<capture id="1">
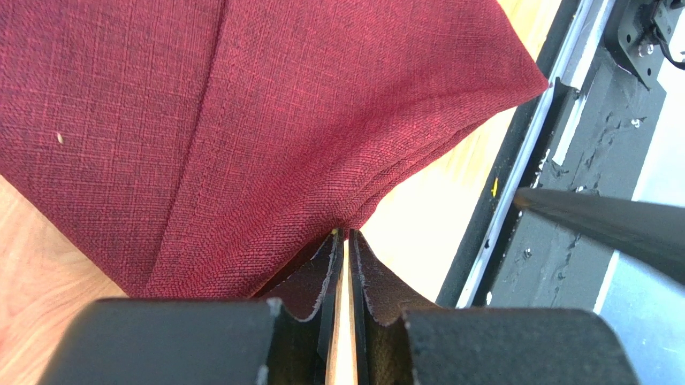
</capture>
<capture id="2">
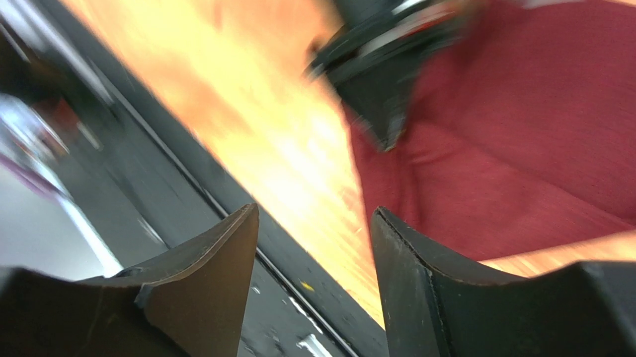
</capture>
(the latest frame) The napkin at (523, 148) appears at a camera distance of 25.5 cm.
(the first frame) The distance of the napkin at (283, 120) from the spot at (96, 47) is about 6.5 cm.
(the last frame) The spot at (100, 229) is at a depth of 33.7 cm.
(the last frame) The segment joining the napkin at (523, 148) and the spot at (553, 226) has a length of 6.4 cm.
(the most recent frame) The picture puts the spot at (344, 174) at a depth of 28.8 cm.
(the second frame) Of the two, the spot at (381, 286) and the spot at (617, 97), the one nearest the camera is the spot at (381, 286).
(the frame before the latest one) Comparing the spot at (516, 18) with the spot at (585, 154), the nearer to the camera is the spot at (516, 18).
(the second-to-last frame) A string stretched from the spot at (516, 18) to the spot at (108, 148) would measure 22.9 cm.
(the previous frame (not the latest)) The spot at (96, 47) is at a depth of 11.1 cm.
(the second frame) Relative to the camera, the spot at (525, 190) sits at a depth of 25.1 cm.
